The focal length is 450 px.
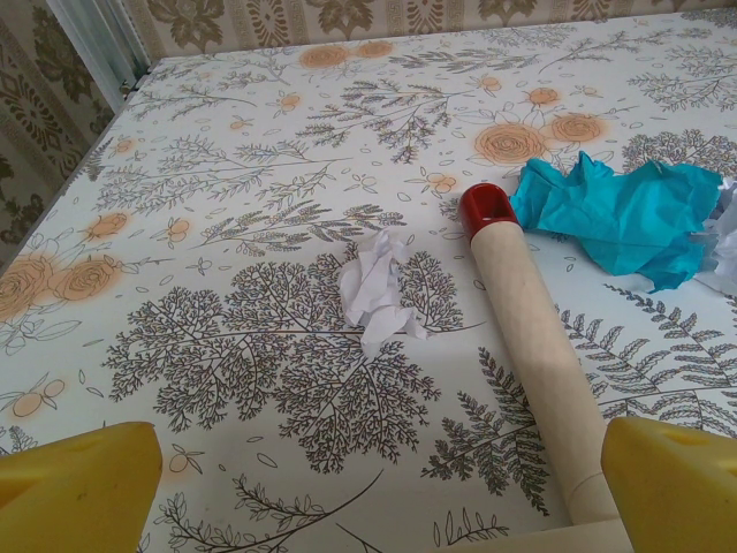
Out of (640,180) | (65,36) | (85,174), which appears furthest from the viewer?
(65,36)

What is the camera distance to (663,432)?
0.258 feet

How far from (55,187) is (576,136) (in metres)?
0.392

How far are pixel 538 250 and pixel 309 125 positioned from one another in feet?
0.567

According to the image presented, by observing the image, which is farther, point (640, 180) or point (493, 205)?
point (493, 205)

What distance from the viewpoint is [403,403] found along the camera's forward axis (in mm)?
168

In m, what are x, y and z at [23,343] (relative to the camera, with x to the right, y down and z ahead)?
(-0.162, 0.031, 0.207)

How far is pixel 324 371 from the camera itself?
18.1 centimetres

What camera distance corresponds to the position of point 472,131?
0.892ft

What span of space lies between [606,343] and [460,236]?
0.264 feet

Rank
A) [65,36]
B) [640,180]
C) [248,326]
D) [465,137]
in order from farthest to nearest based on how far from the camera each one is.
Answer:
[65,36]
[465,137]
[248,326]
[640,180]

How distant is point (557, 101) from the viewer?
0.926 feet

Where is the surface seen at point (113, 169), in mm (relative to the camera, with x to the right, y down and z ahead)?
(-168, -70, 289)

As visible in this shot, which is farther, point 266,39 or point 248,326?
point 266,39

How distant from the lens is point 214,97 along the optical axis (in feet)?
1.100

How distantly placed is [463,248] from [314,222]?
3.08 inches

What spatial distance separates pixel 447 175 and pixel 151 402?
0.598 feet

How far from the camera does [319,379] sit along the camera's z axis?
7.03 inches

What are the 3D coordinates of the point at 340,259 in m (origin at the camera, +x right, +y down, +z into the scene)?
(-0.016, -0.008, 0.218)

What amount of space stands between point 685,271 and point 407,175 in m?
0.141

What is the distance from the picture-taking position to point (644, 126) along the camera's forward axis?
10.14 inches

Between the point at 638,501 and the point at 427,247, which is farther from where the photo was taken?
the point at 427,247

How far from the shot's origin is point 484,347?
0.180 meters
